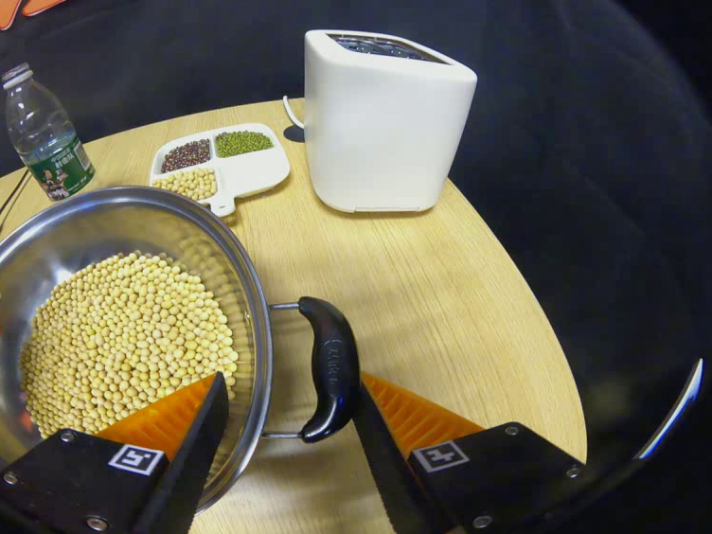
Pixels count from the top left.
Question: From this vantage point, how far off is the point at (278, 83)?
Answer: 0.474 m

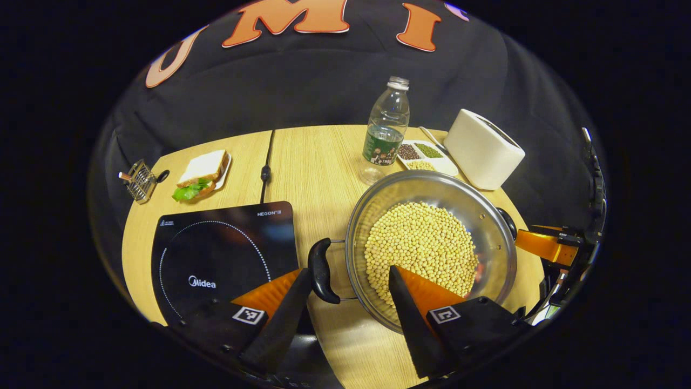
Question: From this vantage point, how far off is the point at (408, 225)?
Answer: 0.253 m

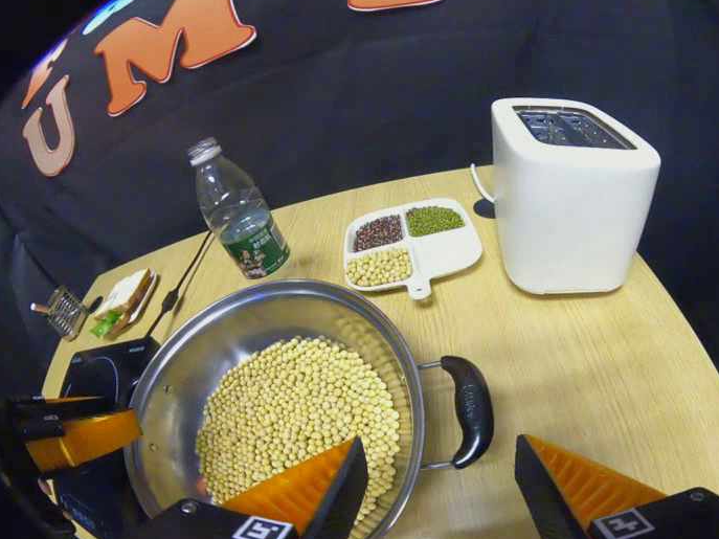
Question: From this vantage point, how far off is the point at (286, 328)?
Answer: 0.311 m

